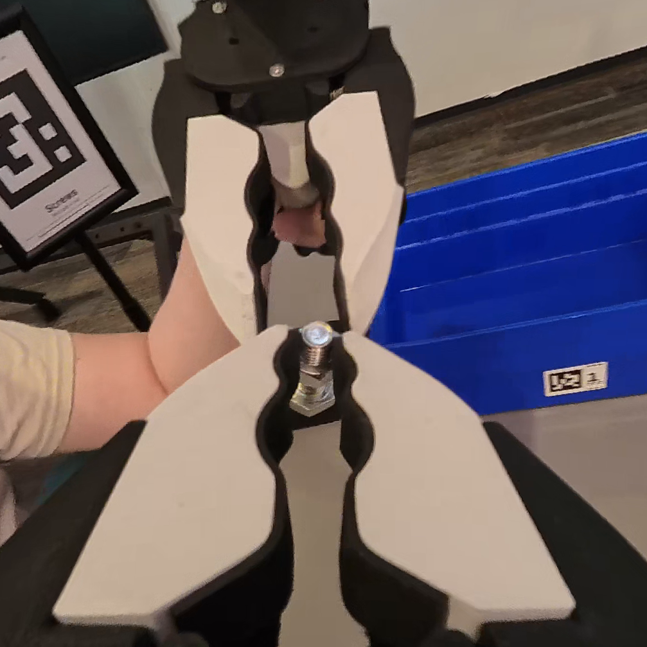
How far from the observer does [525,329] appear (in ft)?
1.088

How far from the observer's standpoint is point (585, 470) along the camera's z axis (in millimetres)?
348

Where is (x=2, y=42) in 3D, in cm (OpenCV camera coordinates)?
(-46.4, -40.1, 78.5)

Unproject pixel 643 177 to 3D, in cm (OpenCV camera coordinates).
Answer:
(28.4, -12.6, 47.0)

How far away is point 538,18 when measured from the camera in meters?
2.537

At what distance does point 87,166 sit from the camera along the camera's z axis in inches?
35.72

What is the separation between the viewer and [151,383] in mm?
441

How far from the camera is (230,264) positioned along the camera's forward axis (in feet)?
0.558

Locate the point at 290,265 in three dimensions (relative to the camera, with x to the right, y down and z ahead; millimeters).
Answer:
(-43, -73, 688)

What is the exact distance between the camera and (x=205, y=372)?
0.111 m

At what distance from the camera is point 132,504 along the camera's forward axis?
7.7 centimetres

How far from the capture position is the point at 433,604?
0.207ft
